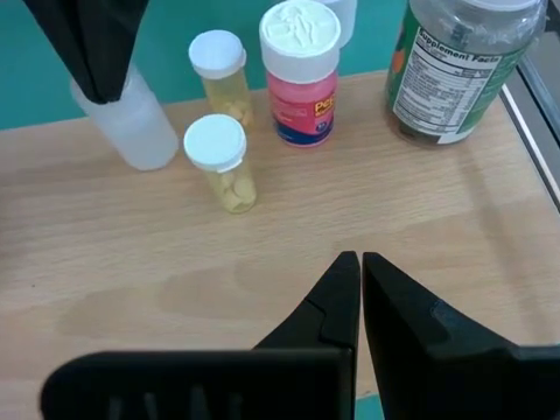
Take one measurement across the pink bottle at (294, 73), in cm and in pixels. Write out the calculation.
Actual size ≈ 3.4 cm
Edge pixels: (267, 73), (336, 73)
Apparent size = 336 - 267 = 69 px
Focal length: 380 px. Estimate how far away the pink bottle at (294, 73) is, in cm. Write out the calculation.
Distance = focal length · actual size / apparent size = 380 · 3.4 / 69 = 18.7 cm
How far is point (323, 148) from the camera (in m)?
0.238
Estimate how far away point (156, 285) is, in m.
0.199
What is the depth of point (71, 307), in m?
0.192
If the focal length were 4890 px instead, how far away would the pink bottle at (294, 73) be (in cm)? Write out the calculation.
Distance = focal length · actual size / apparent size = 4890 · 3.4 / 69 = 241.0 cm
